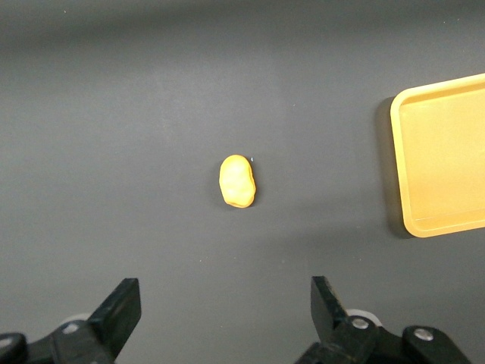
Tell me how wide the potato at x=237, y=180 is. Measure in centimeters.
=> 6.1 cm.
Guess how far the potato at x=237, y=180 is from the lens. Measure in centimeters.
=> 49.3 cm.
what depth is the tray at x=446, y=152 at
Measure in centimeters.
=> 52.1 cm.
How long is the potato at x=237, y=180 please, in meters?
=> 0.090 m.
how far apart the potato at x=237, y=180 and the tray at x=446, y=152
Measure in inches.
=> 14.9 in.
